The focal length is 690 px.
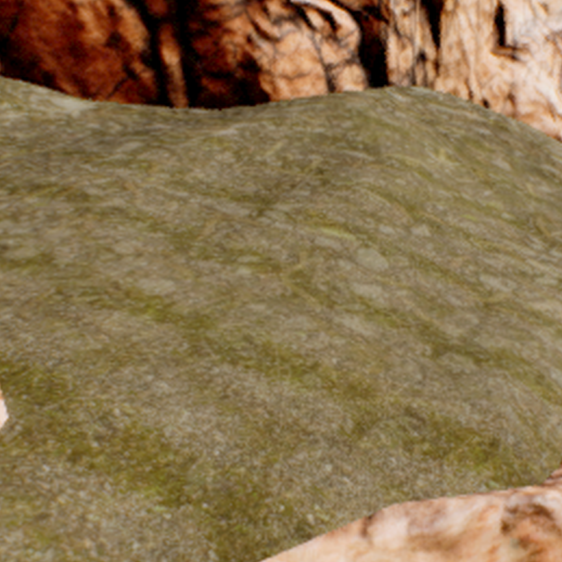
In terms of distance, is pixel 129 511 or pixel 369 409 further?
pixel 369 409

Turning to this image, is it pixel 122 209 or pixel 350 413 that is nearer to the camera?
pixel 350 413

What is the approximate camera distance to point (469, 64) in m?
36.8

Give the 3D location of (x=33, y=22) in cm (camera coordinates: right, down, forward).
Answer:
(-939, -992, 2876)

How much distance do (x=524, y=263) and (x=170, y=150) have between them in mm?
11112

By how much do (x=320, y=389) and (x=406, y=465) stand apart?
6.35ft

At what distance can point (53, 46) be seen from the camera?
95.3 feet

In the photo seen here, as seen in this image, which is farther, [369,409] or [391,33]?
[391,33]

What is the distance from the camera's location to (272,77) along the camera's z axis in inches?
1178

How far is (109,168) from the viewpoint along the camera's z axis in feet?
65.8

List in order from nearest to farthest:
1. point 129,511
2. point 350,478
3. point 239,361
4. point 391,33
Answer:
point 129,511 → point 350,478 → point 239,361 → point 391,33

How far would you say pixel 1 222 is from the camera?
15.9 meters

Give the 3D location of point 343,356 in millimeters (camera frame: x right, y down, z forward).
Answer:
(1082, 1279, 11439)

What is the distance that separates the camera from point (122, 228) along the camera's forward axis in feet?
52.3

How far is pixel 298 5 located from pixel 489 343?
2154 centimetres

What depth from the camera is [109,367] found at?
1036 centimetres

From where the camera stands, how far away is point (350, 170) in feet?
70.4

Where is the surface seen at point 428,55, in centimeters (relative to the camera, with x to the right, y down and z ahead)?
(742, -1109, 3433)

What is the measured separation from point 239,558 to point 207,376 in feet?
11.6

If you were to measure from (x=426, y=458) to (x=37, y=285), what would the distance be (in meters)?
7.69

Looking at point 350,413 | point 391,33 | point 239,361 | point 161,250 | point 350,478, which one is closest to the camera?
point 350,478

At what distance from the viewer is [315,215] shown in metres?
17.6

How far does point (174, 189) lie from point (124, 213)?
7.44 ft
